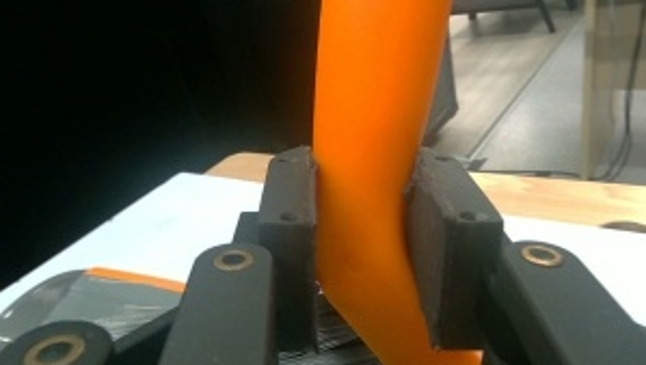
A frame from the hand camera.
[request] Which is farther from the spot the photo was taken from, the spot at (20, 288) or the brush handle at (374, 137)?
[reply] the spot at (20, 288)
[request] Which is farther from the spot the photo was taken from, the spot at (420, 240) or the spot at (24, 314)?
[reply] the spot at (24, 314)
[request] Which is farther from the spot the photo was taken from, the dustpan at (89, 299) or the spot at (156, 240)?
[reply] the spot at (156, 240)
[request] Which is farther from the spot the photo was taken from, the spot at (85, 331) or the spot at (33, 89)?
[reply] the spot at (33, 89)
[request] Checking: how far is the spot at (24, 314) from the brush handle at (374, 137) in cm? Round it.
[reply] 46 centimetres
[request] Does the spot at (24, 242) sit beyond the 200 centimetres mark from the camera? (Y/N)
[reply] N
[request] how far between the dustpan at (89, 299) and the spot at (85, 331)
(in cm) Round it.
[reply] 44 centimetres
